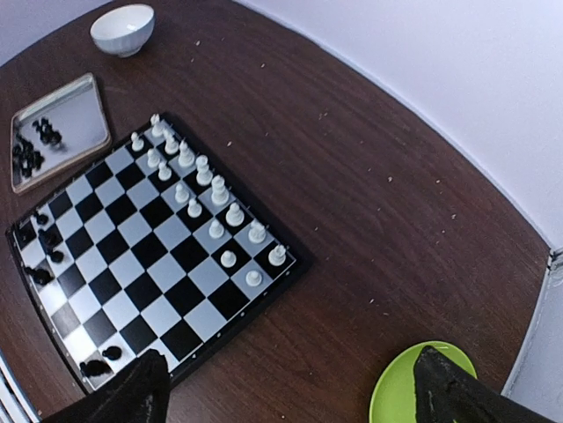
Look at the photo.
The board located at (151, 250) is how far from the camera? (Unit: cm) 29.3 centimeters.
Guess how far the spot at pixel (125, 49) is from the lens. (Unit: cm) 40.8 centimeters.
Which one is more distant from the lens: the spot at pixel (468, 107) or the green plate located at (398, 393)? The spot at pixel (468, 107).
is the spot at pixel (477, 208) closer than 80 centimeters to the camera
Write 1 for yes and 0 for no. 1
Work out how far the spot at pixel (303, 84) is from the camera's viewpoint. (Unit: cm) 46.0 centimeters.
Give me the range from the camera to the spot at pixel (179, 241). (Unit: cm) 30.3 centimeters.
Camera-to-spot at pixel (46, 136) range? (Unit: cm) 33.4 centimeters.
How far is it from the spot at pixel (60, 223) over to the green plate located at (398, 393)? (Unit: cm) 43.7 centimeters.
